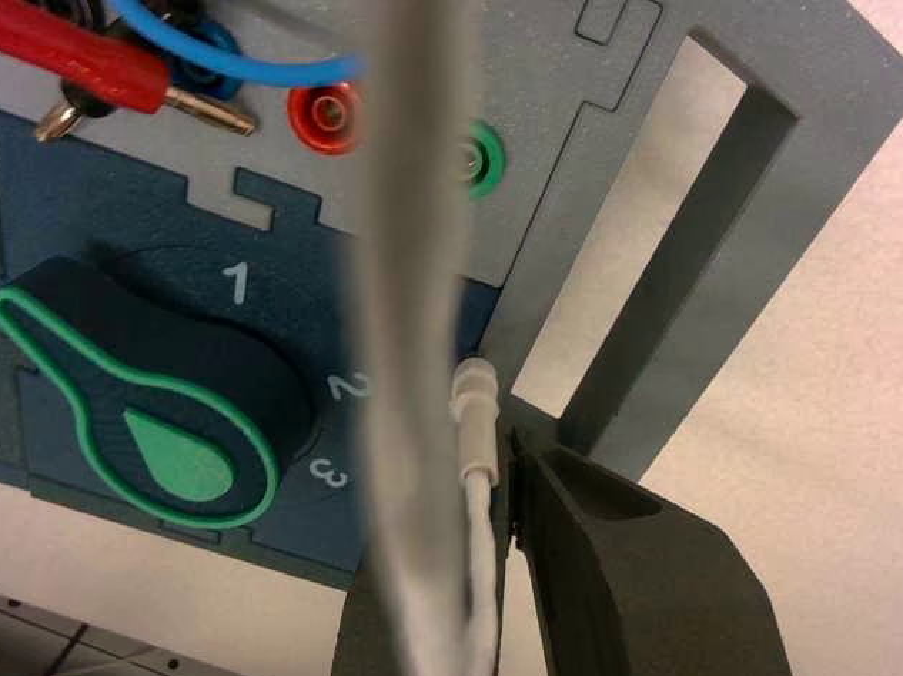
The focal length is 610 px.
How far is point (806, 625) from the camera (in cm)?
29.0
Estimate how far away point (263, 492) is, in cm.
12.7
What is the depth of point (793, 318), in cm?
20.2
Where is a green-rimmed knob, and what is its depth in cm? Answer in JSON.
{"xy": [189, 400], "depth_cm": 11.7}
